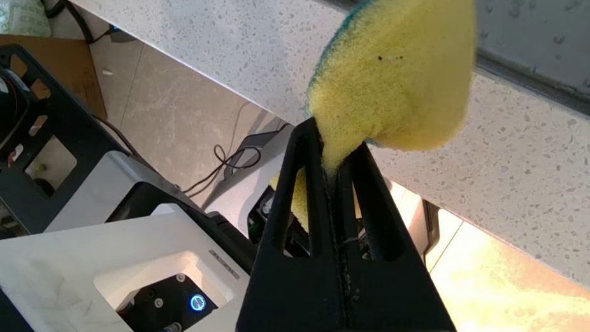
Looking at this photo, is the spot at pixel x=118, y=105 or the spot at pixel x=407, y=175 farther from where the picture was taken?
The spot at pixel x=118, y=105.
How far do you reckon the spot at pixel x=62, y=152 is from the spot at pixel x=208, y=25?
About 10.1 inches.
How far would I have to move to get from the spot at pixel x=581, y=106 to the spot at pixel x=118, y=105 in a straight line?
About 61.3 inches.
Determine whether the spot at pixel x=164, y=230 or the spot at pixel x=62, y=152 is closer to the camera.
The spot at pixel x=164, y=230.
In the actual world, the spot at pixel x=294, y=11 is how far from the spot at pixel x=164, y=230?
About 8.8 inches.
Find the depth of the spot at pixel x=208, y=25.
About 14.1 inches.
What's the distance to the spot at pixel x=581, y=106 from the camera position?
About 16.6 inches.
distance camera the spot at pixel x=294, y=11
About 12.7 inches.
